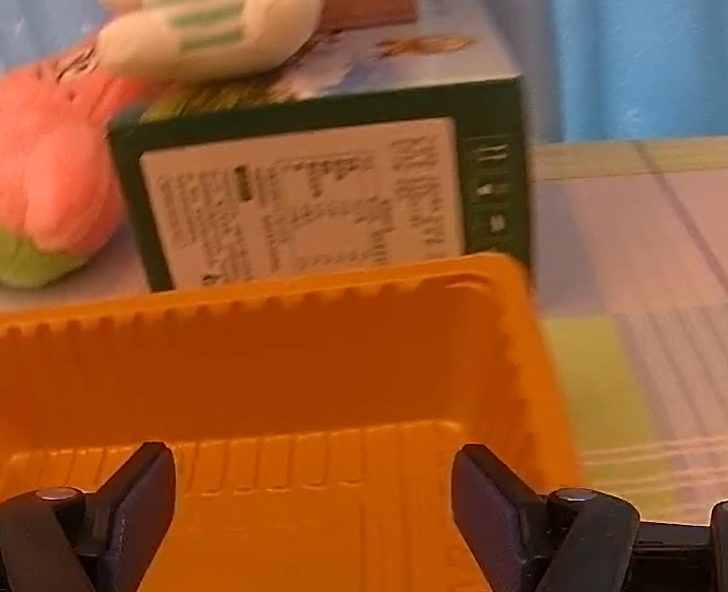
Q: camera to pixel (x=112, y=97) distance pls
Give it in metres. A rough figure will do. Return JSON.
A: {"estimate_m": 0.46}
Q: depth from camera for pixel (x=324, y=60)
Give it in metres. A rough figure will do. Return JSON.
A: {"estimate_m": 0.39}
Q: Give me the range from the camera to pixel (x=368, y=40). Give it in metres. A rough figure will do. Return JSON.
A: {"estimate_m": 0.42}
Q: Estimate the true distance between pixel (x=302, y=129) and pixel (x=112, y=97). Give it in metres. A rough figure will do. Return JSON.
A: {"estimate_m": 0.19}
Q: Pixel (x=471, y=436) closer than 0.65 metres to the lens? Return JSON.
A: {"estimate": true}
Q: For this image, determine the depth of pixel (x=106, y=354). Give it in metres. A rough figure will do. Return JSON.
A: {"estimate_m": 0.31}
